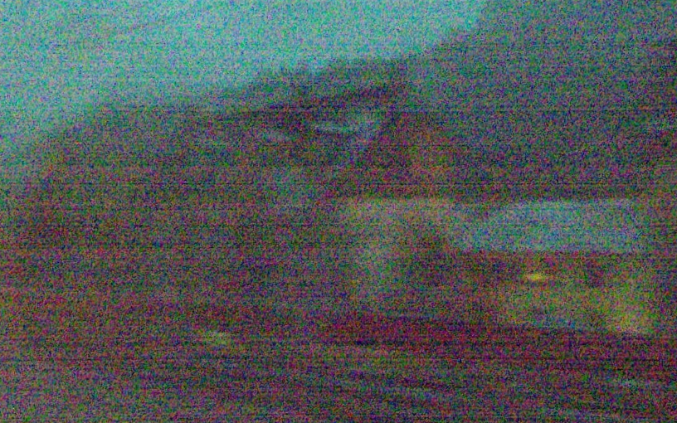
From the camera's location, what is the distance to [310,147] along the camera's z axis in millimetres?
34617

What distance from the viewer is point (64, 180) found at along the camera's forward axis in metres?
33.6

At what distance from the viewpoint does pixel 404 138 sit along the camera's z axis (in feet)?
116

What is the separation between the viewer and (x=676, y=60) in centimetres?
2487

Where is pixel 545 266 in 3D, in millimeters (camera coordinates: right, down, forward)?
(4747, 1236, 18902)

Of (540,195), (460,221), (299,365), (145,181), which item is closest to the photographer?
(540,195)

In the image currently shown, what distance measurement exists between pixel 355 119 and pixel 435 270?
53.0 feet

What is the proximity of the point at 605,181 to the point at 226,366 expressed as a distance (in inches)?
407

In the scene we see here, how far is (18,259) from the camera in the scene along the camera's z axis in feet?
116

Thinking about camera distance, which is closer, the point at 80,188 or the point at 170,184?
the point at 80,188

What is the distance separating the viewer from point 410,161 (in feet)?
116

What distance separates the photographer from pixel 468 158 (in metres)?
37.6

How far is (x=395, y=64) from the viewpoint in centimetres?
3572

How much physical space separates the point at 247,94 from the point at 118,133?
10.4m

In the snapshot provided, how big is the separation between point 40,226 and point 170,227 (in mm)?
6680

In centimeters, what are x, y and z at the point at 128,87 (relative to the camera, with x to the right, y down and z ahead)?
(-897, -512, 3544)

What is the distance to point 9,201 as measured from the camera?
123 feet

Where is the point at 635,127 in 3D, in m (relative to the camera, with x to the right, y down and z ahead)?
(8.46, -2.33, 23.42)

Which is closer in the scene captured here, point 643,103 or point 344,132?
point 643,103

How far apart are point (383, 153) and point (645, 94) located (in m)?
12.3

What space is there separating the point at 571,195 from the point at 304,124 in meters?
16.6

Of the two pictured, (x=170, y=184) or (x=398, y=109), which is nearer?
(x=398, y=109)

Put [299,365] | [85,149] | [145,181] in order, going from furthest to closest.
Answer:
[145,181] → [85,149] → [299,365]
